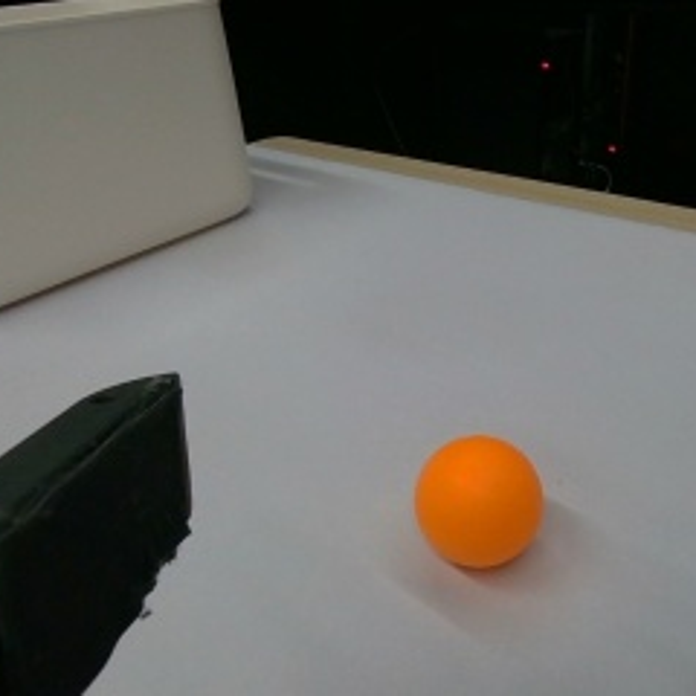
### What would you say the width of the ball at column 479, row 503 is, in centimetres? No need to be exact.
Approximately 4 centimetres

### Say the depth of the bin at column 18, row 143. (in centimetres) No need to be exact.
Approximately 35 centimetres

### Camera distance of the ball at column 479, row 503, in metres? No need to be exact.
Approximately 0.18 metres

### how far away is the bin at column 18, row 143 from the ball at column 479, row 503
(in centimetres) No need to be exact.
Approximately 33 centimetres

